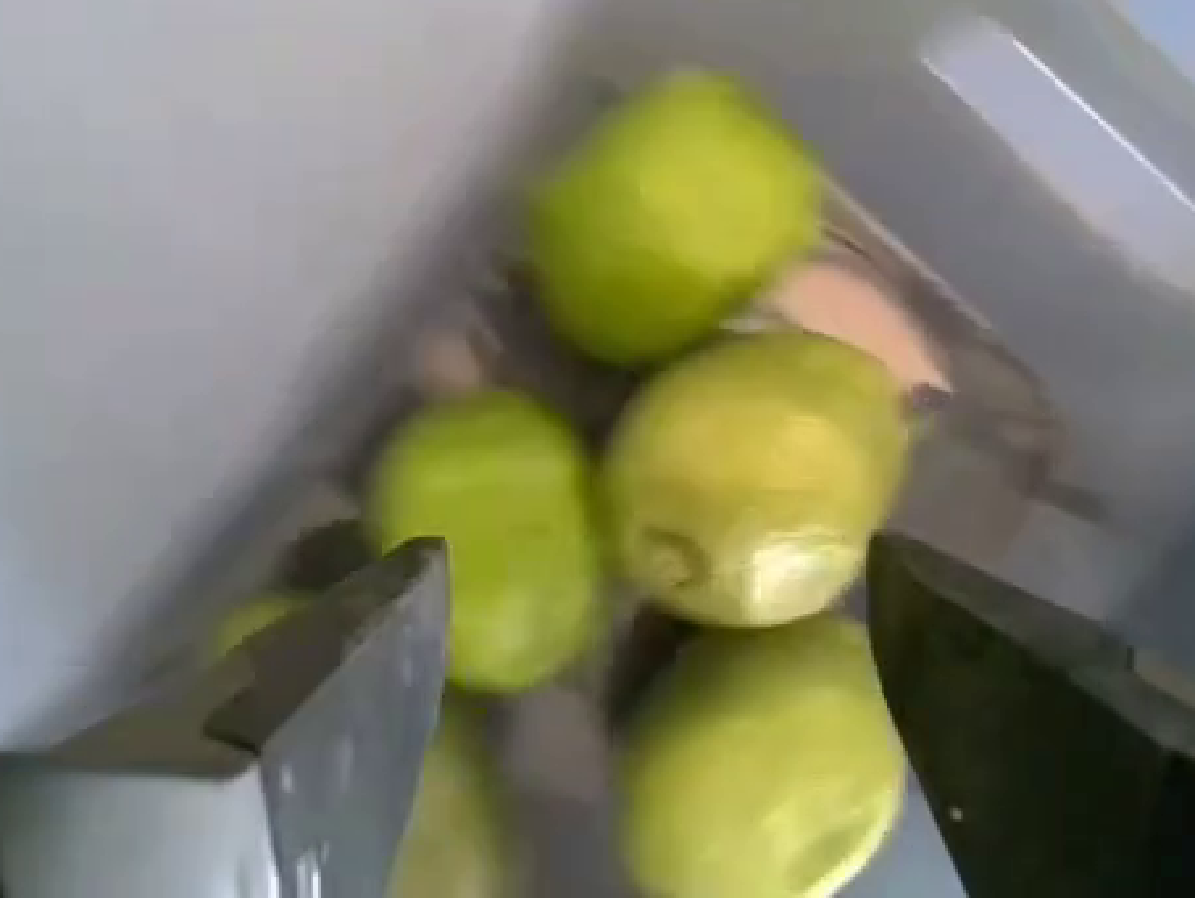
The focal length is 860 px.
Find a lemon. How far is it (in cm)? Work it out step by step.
Position in the image: (677, 209)
Edges: (550, 317), (778, 121)
Apparent size = √((778 - 550)² + (317 - 121)²) = 301 px
Real size ≈ 5.1 cm
Distance from the camera = focal length × real size / apparent size = 860 × 5.1 / 301 = 14.6 cm
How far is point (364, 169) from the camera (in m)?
0.181
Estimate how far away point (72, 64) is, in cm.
17.7
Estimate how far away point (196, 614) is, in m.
0.196
